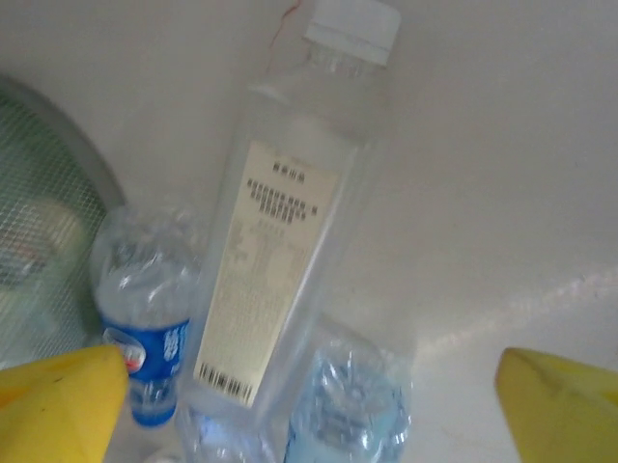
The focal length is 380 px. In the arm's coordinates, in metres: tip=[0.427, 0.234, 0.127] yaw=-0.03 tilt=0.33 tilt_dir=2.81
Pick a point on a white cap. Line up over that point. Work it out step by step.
White cap: at (359, 28)
Going straight down, the gripper lands at: (378, 225)
Error right in the image ≈ -0.004 m
Error up in the image ≈ 0.083 m
Image right, in the arm's axes = (cos(yaw), sin(yaw)) = (cos(-0.03), sin(-0.03)) = (1.000, -0.030)
Image up, in the arm's axes = (-sin(yaw), cos(yaw)) = (0.030, 1.000)
Move = error right · image right + error up · image up = -0.004 · (1.000, -0.030) + 0.083 · (0.030, 1.000) = (-0.002, 0.083) m
Target = tip + move = (0.427, 0.234) + (-0.002, 0.083) = (0.425, 0.317) m
Length of the move = √((-0.002)² + 0.083²) = 0.083 m
Lined up before moving (within 0.02 m)? 0.083 ≥ 0.02, so no
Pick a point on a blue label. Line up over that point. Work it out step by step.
Blue label: at (153, 352)
Going straight down, the gripper lands at: (378, 225)
Error right in the image ≈ -0.104 m
Error up in the image ≈ -0.064 m
Image right, in the arm's axes = (cos(yaw), sin(yaw)) = (cos(-0.03), sin(-0.03)) = (1.000, -0.030)
Image up, in the arm's axes = (-sin(yaw), cos(yaw)) = (0.030, 1.000)
Move = error right · image right + error up · image up = -0.104 · (1.000, -0.030) + (-0.064) · (0.030, 1.000) = (-0.106, -0.061) m
Target = tip + move = (0.427, 0.234) + (-0.106, -0.061) = (0.321, 0.173) m
Length of the move = √((-0.106)² + (-0.061)²) = 0.122 m
Lined up before moving (within 0.02 m)? 0.122 ≥ 0.02, so no
